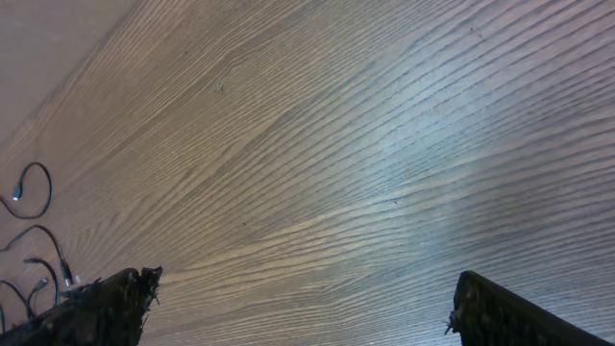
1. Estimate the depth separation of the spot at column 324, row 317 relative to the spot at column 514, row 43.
9.1cm.
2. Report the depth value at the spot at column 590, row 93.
23.3cm.
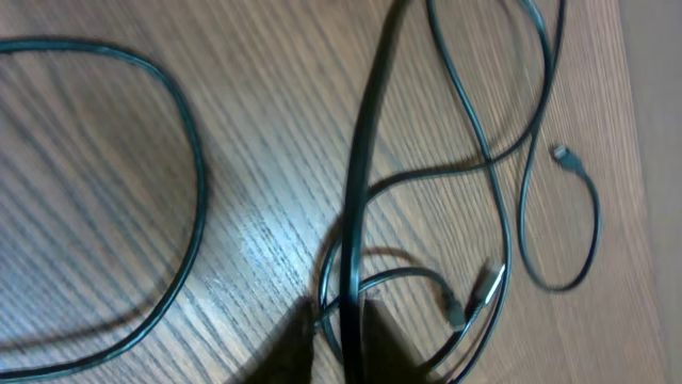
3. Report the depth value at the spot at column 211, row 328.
16.4cm.
